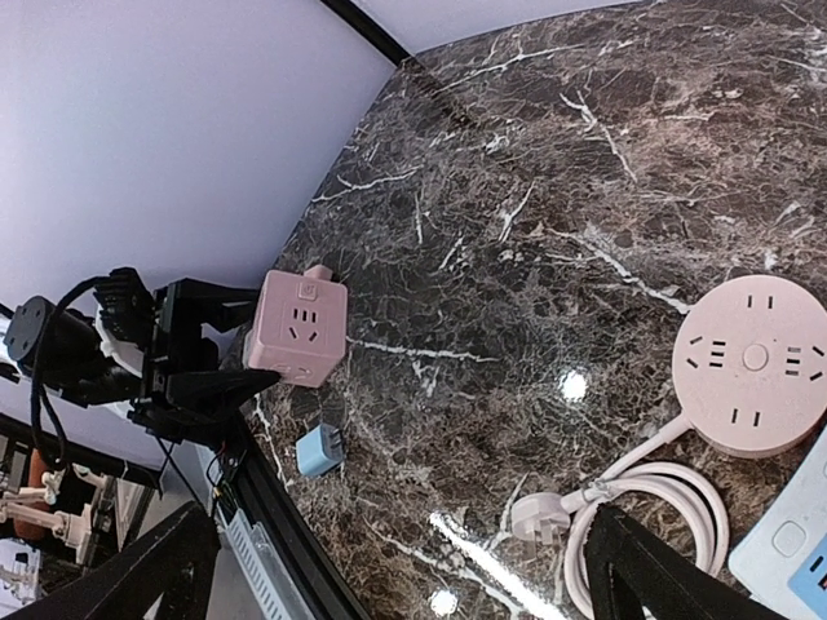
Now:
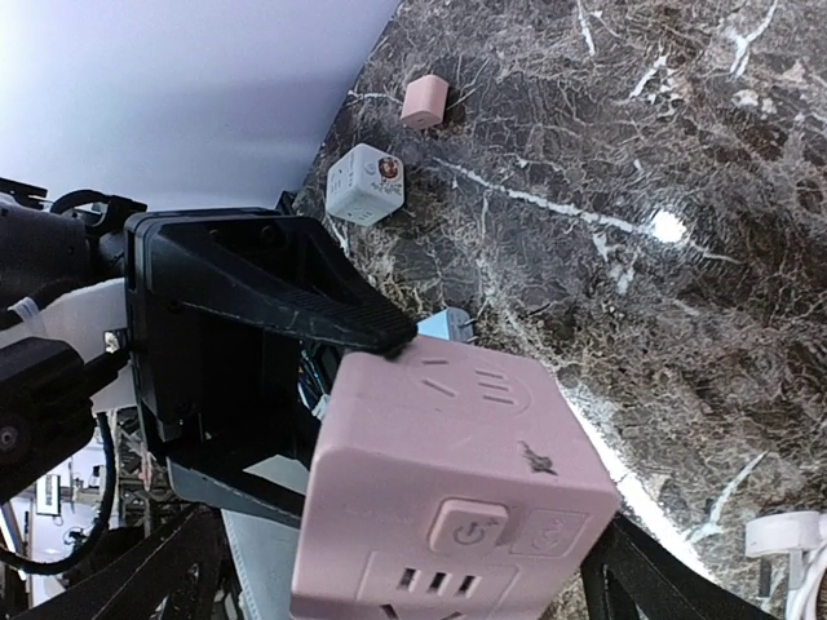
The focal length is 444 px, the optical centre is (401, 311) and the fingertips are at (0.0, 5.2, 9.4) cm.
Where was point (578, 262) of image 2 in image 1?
[404, 382]
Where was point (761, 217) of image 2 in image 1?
[511, 328]
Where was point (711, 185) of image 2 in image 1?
[481, 316]
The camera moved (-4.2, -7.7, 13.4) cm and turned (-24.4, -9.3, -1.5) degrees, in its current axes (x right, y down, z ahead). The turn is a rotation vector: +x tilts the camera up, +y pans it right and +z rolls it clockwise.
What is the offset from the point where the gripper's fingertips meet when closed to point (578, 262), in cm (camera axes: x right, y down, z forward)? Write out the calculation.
In image 1: (404, 382)
Lens distortion: too large to triangulate
Estimated depth ≈ 26.2 cm
Right of the camera ≈ 11.1 cm
Down from the camera ≈ -3.0 cm
Offset = (right, down, depth) − fingertips = (11.1, -3.0, 26.2) − (0.0, 5.2, 9.4) = (11.1, -8.2, 16.8) cm
Is that point where the fingertips would close? no
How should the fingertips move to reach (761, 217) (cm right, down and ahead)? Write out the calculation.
In image 1: (511, 328)
Lens distortion: too large to triangulate
Estimated depth ≈ 17.3 cm
Right of the camera ≈ 18.6 cm
Down from the camera ≈ -4.8 cm
Offset = (right, down, depth) − fingertips = (18.6, -4.8, 17.3) − (0.0, 5.2, 9.4) = (18.6, -10.0, 7.9) cm
Is that point where the fingertips would close? no
